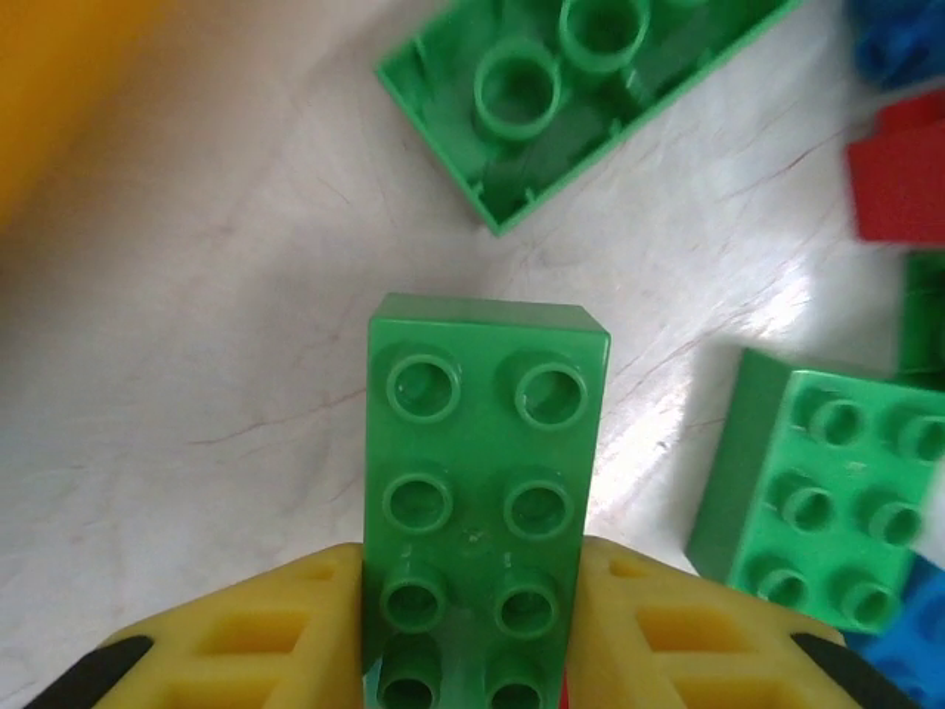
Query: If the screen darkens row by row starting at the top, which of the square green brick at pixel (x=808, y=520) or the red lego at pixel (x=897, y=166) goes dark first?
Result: The red lego.
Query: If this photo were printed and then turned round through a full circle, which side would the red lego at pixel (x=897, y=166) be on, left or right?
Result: Right.
